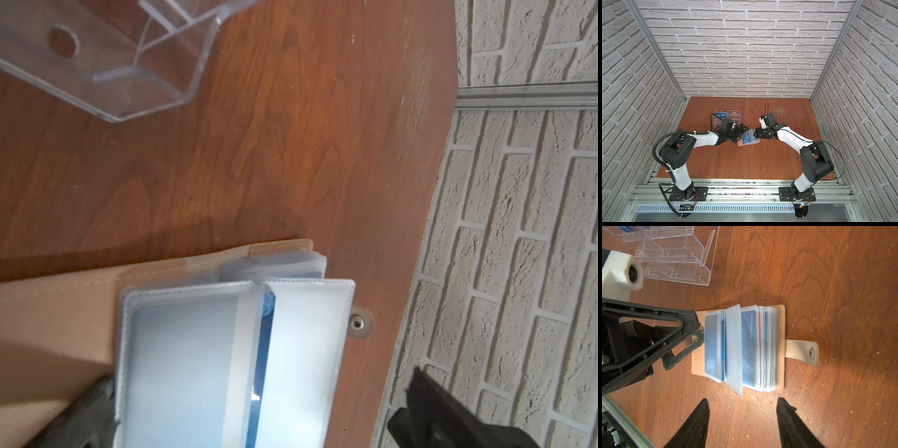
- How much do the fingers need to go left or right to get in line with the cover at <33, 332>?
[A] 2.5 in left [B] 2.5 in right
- A
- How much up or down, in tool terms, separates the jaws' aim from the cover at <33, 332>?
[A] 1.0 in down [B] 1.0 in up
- B
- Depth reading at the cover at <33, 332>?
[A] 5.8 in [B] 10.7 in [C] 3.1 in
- C
